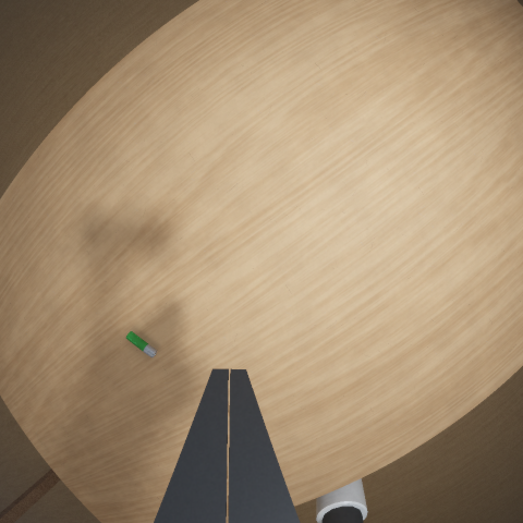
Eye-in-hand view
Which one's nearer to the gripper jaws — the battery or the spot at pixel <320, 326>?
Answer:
spot at pixel <320, 326>
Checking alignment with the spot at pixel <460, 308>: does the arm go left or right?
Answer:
right
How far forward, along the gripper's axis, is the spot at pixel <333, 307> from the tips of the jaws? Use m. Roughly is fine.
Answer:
0.22
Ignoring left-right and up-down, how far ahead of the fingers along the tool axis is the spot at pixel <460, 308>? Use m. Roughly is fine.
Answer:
0.18
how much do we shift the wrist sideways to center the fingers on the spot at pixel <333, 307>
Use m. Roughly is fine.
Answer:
0.13 to the right
